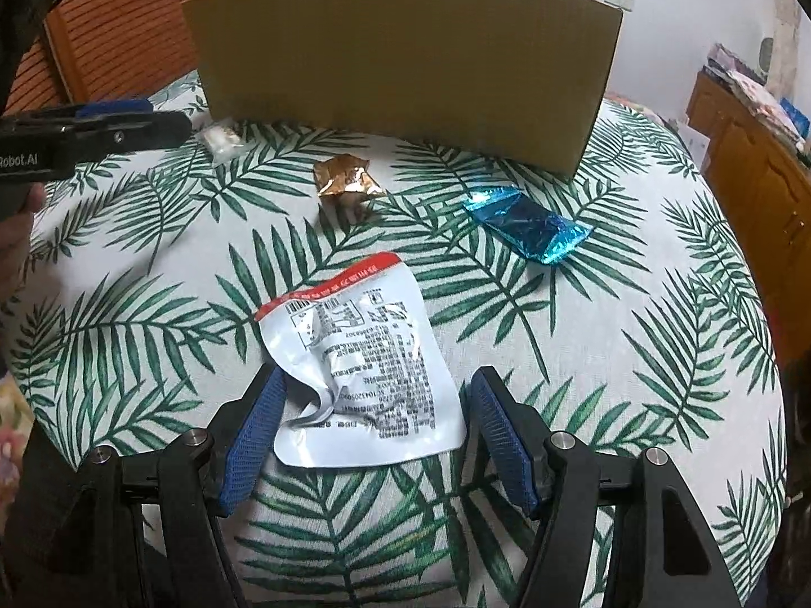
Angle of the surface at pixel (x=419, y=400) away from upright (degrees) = 57°
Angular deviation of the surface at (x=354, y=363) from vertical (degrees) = 78°
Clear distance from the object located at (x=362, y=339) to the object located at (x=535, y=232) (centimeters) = 5.8 cm
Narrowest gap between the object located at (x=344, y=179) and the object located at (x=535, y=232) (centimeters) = 4.4 cm
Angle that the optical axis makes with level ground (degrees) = 56°
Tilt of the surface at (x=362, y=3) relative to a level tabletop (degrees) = 87°
